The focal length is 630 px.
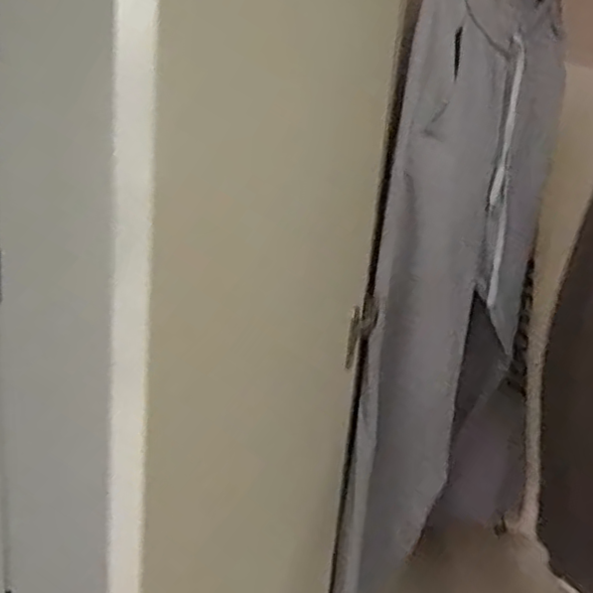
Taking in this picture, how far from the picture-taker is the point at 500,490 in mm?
1200

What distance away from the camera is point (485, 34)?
71.9 cm

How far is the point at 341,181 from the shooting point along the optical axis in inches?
21.33

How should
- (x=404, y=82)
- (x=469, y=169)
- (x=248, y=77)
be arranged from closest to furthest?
(x=248, y=77) < (x=404, y=82) < (x=469, y=169)

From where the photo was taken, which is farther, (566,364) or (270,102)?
(566,364)

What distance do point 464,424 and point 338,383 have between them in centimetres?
54.5

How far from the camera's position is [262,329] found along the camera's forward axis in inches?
22.44

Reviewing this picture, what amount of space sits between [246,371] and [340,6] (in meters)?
0.32

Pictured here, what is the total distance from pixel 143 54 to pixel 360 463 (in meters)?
0.66

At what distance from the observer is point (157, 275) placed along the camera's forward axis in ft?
1.63

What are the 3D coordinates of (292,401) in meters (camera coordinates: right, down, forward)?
(-0.003, 0.098, 0.608)

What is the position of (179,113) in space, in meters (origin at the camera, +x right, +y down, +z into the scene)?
(-0.081, -0.126, 0.427)

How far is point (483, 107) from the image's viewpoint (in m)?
0.75

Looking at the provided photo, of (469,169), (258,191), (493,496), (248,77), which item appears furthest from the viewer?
(493,496)

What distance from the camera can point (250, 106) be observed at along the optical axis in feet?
1.52

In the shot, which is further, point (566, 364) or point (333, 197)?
point (566, 364)

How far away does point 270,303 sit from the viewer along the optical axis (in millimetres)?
563

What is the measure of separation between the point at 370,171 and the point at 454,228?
9.20 inches

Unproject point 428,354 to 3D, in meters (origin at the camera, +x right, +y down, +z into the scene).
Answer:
(0.164, 0.070, 0.785)

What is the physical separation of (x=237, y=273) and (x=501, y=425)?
0.81 metres

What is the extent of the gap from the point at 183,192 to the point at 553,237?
2.587ft

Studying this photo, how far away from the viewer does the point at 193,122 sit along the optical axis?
439 mm

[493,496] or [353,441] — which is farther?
[493,496]
